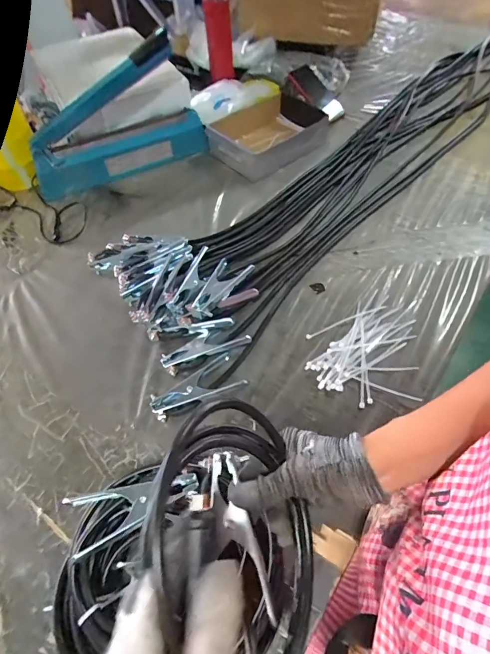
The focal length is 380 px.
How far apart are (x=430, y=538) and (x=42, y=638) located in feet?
1.347

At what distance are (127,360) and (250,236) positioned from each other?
1.066 ft

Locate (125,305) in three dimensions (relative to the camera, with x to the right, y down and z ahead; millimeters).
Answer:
(-204, -37, 652)

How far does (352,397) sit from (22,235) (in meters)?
0.706

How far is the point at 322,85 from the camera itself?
105.3 centimetres

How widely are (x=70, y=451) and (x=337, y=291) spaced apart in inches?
18.97

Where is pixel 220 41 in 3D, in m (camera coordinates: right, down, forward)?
(-0.064, -0.759, 1.019)

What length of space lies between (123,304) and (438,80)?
101.6 cm

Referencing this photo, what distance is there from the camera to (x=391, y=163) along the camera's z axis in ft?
2.811

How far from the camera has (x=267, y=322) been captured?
0.631 m

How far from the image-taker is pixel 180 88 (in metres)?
0.874

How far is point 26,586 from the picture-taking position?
0.428 m

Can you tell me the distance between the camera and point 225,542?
1.024 ft

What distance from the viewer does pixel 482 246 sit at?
2.325ft

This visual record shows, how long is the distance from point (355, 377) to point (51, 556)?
1.470 feet

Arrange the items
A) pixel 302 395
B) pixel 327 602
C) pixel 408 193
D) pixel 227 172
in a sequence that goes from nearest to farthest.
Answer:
pixel 327 602, pixel 302 395, pixel 408 193, pixel 227 172

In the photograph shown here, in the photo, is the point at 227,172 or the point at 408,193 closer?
the point at 408,193

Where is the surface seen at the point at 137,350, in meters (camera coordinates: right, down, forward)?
(-0.168, 0.036, 0.602)

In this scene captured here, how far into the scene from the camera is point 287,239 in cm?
73.4

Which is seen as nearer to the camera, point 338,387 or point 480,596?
point 480,596

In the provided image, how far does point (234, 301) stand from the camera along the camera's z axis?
609mm

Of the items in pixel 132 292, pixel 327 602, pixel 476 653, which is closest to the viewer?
pixel 476 653

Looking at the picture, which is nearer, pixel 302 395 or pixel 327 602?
pixel 327 602
